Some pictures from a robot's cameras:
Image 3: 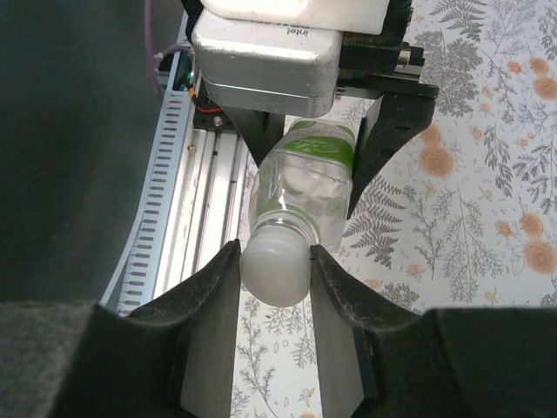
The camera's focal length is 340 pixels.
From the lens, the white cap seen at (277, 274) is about 139 millimeters away.
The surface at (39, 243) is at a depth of 418 millimeters.
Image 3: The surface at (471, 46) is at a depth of 527 millimeters.
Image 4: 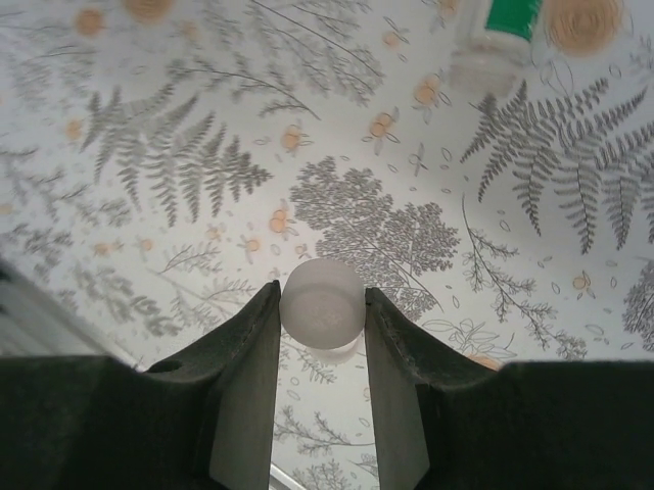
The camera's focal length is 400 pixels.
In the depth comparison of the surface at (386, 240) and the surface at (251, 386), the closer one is the surface at (251, 386).
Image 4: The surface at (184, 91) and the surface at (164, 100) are 18 millimeters apart.
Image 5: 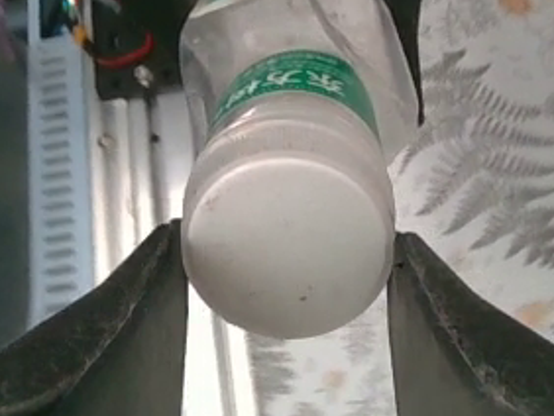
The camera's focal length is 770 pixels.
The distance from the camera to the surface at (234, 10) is 198 millimeters.
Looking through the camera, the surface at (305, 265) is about 136 millimeters away.
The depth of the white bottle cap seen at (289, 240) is 135 millimeters.
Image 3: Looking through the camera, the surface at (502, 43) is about 530 millimeters away.
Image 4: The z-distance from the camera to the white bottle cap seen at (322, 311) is 137 millimeters.
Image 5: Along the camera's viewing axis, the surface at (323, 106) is 151 millimeters out.
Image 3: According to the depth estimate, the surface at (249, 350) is 384 millimeters from the camera.
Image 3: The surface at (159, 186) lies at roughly 444 millimeters from the camera.
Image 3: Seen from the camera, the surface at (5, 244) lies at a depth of 413 millimeters.
